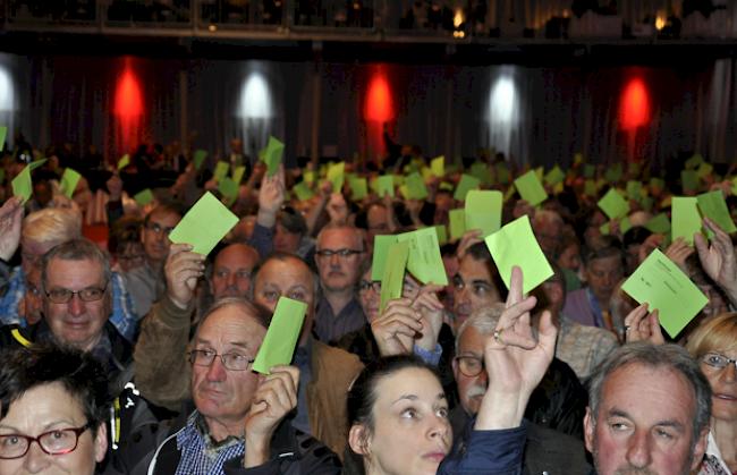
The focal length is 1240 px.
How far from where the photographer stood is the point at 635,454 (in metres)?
2.83

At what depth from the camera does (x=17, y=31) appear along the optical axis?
882 inches

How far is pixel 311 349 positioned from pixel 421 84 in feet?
74.9

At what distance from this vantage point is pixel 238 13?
22.9m

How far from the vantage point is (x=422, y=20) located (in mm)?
23250

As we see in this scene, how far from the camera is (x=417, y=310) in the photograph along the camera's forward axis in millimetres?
4391

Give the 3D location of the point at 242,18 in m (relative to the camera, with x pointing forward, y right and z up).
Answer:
(22.89, -2.33, 4.04)

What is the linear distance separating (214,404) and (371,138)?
2380 cm

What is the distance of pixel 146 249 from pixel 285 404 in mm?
4265

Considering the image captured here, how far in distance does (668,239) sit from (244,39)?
634 inches

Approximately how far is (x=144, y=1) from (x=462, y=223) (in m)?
16.8

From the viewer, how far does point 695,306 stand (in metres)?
3.96

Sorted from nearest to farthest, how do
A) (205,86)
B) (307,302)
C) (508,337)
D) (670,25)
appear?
(508,337), (307,302), (670,25), (205,86)

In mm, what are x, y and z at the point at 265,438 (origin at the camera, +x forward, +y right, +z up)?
(3383, -280, -548)

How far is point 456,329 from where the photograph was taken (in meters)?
5.56

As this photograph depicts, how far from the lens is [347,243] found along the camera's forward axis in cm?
625

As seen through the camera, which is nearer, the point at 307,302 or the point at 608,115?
the point at 307,302

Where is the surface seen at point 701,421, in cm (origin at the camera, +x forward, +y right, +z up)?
(302, 81, -45)

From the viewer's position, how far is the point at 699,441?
118 inches

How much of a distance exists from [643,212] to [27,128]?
19488 millimetres

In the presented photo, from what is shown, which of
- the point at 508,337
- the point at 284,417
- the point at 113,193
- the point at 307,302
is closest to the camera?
the point at 508,337

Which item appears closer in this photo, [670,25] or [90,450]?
[90,450]
